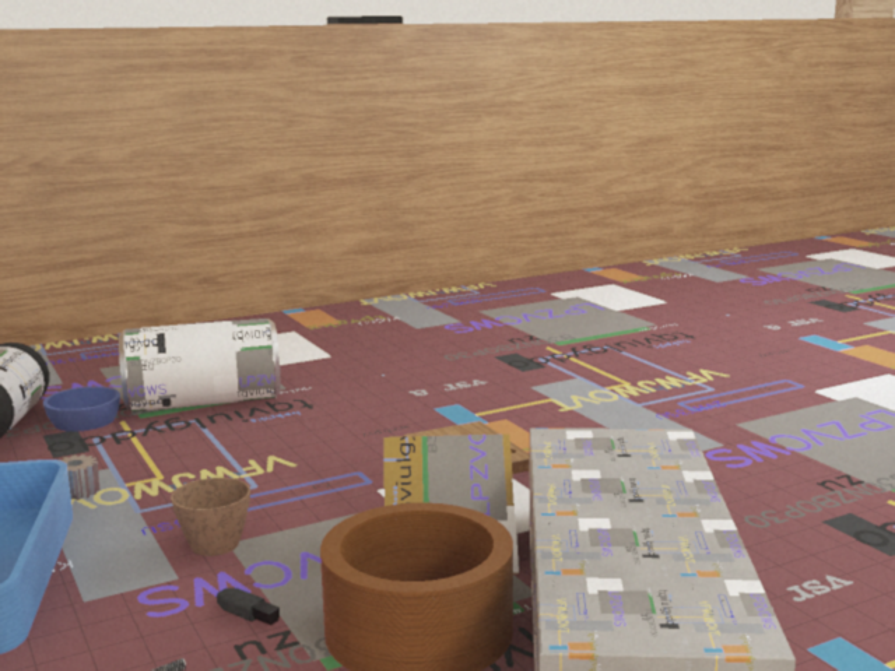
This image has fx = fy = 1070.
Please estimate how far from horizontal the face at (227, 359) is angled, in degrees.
70 degrees
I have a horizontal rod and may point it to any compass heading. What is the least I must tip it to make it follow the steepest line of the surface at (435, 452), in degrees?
46 degrees
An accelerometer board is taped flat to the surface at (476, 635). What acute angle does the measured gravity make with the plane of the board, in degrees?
0 degrees
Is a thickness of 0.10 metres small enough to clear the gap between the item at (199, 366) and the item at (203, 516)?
yep
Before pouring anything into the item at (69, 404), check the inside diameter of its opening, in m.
0.05 metres
